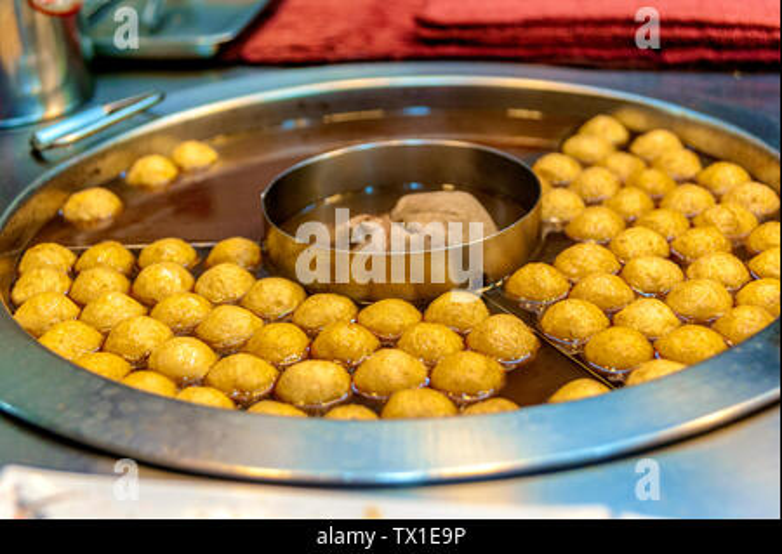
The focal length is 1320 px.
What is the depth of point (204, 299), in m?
0.766
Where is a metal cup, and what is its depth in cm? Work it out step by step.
Pixel: (405, 179)
Opposite edges: (266, 221), (537, 207)
Size in the image = √((537 - 266)² + (221 - 207)²) = 271 px
Real size ≈ 17.8 cm
Distance = focal length × real size / size in the image = 1320 × 17.8 / 271 = 86.7 cm
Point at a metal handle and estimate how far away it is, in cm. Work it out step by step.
Pixel: (91, 122)
Opposite edges: (30, 145), (164, 92)
Size in the image = √((164 - 30)² + (145 - 92)²) = 144 px
Real size ≈ 9.7 cm
Distance = focal length × real size / size in the image = 1320 × 9.7 / 144 = 88.9 cm
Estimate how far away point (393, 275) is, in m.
0.752
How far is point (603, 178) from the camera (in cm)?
86.5
